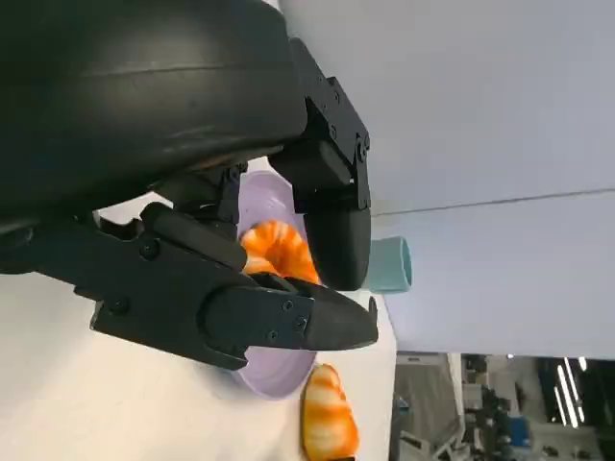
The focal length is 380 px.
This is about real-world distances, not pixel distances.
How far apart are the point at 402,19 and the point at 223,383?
452 mm

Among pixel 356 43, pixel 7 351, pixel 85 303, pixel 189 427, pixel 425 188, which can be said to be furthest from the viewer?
pixel 425 188

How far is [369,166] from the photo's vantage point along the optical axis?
2.021 ft

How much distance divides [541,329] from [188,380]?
69.4 centimetres

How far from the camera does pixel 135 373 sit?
224 mm

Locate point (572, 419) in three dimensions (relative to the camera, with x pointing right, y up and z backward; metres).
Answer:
(2.324, -1.685, -3.349)

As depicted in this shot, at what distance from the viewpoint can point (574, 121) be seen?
0.471 metres

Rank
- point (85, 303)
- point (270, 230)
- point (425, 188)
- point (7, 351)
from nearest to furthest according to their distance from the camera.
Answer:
point (7, 351)
point (85, 303)
point (270, 230)
point (425, 188)

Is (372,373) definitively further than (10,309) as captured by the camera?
Yes

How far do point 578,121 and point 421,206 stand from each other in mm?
244

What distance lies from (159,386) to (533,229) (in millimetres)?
569

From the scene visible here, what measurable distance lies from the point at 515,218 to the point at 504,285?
15.2 cm

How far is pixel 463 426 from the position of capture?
208.9cm

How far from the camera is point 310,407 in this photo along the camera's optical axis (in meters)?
0.404

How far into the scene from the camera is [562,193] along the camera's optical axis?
533 mm

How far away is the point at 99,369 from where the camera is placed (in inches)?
7.99

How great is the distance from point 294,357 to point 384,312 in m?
0.456

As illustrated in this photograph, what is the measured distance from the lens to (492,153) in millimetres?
533

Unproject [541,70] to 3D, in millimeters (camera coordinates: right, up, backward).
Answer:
(275, 195, -450)

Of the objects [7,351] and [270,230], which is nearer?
[7,351]

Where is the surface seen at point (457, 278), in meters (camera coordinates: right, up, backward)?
(0.271, -0.086, -0.706)

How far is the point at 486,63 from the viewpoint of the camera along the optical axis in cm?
46.1

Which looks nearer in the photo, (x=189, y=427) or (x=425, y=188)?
(x=189, y=427)
